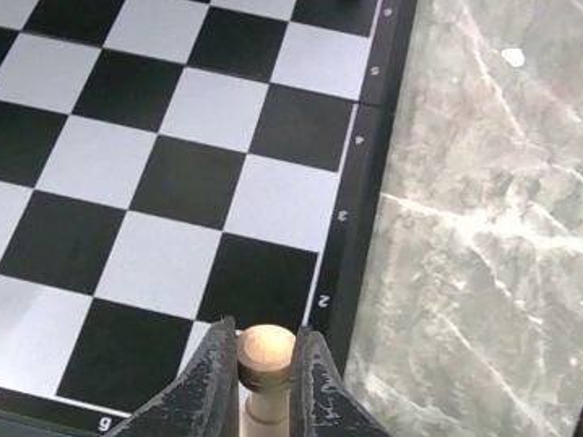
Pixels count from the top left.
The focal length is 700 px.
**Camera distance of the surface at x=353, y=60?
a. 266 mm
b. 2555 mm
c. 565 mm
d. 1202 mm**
a

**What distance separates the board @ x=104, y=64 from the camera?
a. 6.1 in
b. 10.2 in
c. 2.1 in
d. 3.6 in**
b

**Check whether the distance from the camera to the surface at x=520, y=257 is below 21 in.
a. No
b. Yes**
b

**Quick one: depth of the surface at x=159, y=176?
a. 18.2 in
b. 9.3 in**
b

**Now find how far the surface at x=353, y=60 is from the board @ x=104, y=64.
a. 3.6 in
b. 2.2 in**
a

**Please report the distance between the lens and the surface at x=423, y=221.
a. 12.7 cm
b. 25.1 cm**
b

